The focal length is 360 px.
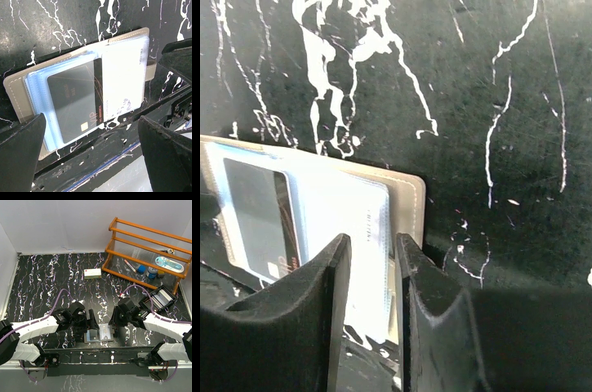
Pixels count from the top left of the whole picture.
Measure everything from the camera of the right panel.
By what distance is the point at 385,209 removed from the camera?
0.568 feet

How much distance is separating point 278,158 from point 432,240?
0.099m

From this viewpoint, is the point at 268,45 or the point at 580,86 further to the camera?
the point at 268,45

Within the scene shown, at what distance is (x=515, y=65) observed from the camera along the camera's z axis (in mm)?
128

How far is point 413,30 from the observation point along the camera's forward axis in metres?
0.141

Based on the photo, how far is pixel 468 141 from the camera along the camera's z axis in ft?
0.485

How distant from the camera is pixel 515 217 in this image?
15.1 centimetres

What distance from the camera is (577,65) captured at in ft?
0.391

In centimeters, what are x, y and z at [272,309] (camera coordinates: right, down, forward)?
(-2.5, 2.3, 7.0)

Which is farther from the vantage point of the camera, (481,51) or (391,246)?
(391,246)

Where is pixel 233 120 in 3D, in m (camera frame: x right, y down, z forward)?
(-0.100, -0.046, 0.214)

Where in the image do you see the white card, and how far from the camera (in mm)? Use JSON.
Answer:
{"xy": [345, 208], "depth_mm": 180}

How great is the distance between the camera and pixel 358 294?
20.9cm

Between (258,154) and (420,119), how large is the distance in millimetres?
106

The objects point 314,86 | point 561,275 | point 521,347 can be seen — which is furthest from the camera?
point 314,86

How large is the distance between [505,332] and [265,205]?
0.202 metres

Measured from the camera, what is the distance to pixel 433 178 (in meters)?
0.163

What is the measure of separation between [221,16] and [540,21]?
0.162m
